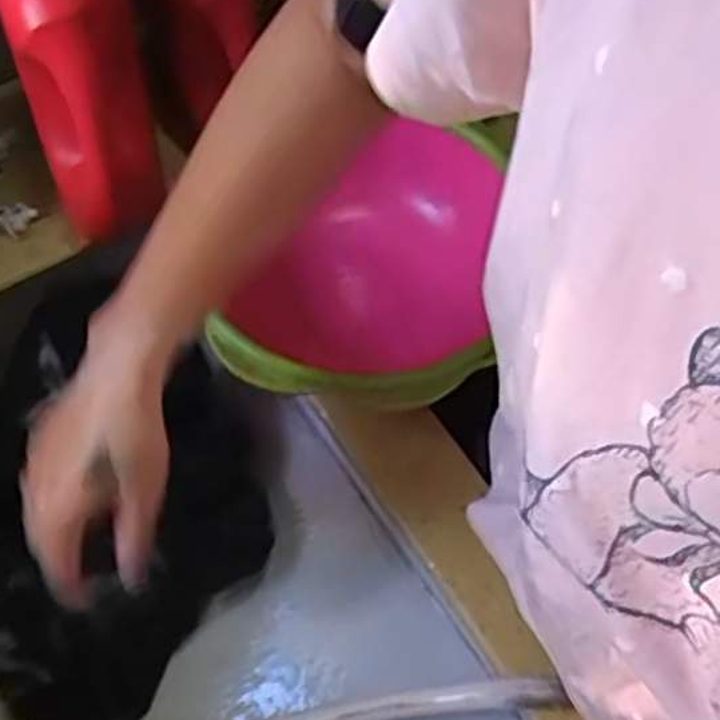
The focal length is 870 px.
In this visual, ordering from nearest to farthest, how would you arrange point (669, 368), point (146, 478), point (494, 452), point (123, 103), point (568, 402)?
1. point (669, 368)
2. point (568, 402)
3. point (146, 478)
4. point (494, 452)
5. point (123, 103)

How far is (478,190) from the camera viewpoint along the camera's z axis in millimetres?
658

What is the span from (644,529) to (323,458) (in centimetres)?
41.9

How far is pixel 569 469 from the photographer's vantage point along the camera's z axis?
1.102 ft

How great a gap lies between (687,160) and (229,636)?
1.873ft

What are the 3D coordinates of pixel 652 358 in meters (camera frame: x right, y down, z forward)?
(0.092, 0.001, 0.297)

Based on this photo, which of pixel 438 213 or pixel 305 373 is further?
pixel 438 213

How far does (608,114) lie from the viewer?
10.85 inches

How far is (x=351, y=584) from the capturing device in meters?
0.75

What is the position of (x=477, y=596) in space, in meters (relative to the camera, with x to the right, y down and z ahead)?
(0.076, 0.158, 0.577)

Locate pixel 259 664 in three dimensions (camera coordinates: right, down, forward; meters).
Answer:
(-0.086, 0.263, 0.720)

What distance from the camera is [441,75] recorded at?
33.3 cm

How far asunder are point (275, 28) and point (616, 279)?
0.23 m

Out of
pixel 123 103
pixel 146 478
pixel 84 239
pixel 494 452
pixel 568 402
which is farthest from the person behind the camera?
pixel 84 239

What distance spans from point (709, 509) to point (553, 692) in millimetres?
265

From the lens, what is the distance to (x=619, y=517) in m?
0.34

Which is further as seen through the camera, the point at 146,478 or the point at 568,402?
the point at 146,478

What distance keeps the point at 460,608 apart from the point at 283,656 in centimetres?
22.0

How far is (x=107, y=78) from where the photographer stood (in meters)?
0.60

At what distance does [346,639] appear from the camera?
742mm

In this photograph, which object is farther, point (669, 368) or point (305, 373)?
point (305, 373)

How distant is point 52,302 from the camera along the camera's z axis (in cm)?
73.8

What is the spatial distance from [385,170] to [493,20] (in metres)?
0.32
